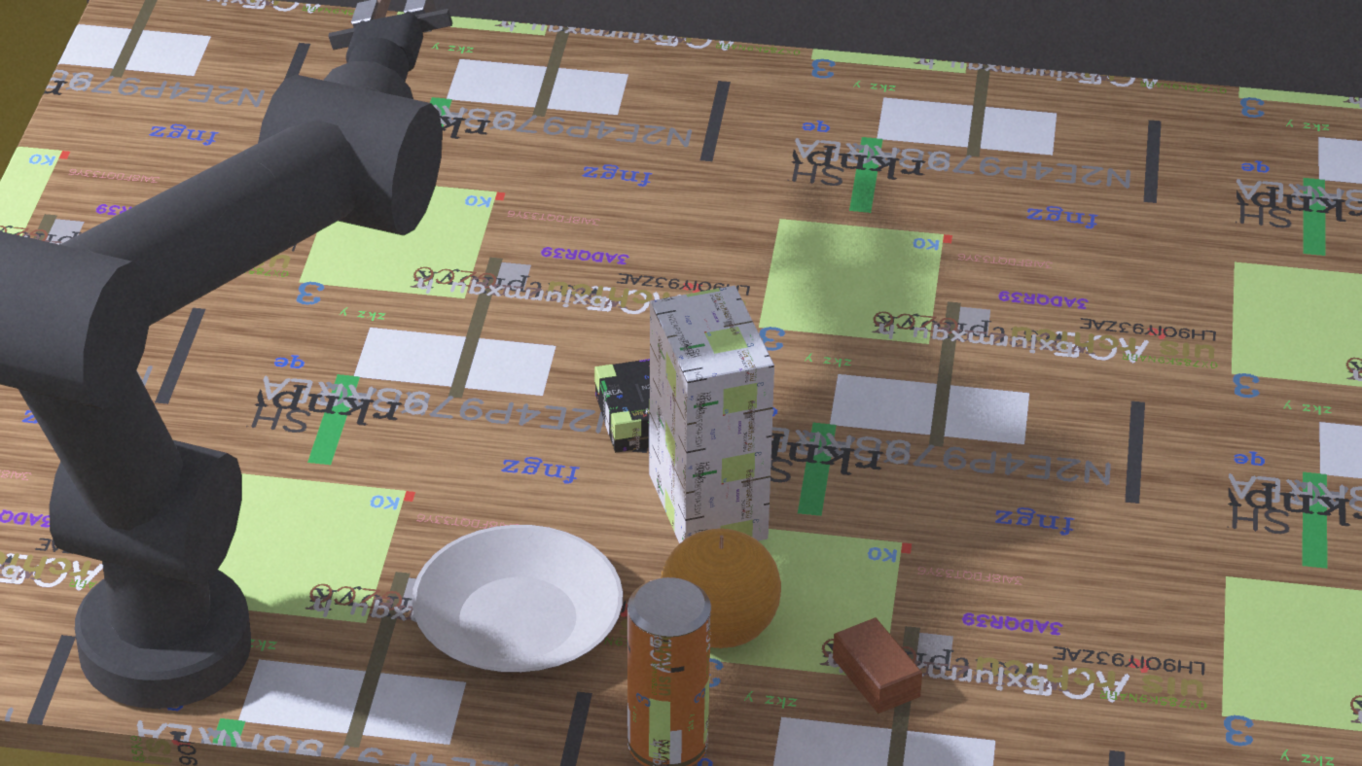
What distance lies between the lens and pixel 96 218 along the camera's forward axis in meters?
2.641

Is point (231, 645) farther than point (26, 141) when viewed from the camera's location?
No

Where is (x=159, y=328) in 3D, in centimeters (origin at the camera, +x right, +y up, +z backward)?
(-39.6, 4.2, -253.9)

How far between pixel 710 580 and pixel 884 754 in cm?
16.3

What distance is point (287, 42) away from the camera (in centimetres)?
282.7

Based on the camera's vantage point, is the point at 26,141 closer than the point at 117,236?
No

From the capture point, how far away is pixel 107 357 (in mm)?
1959

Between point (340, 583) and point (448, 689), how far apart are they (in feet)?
0.424

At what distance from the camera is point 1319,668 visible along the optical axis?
227.7 cm

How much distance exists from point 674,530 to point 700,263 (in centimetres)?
30.7

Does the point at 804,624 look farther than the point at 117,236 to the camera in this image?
Yes

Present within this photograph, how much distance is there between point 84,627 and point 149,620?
0.059 metres

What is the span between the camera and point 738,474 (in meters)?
2.319

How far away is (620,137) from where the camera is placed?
107.44 inches

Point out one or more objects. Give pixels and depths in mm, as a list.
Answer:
- block [877,665]: 2238 mm
- can [668,673]: 2132 mm

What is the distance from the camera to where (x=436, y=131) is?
221.8cm

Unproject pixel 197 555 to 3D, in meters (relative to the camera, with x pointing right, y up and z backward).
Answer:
(-0.313, -0.112, -2.164)

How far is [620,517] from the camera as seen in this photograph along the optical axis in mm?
2384
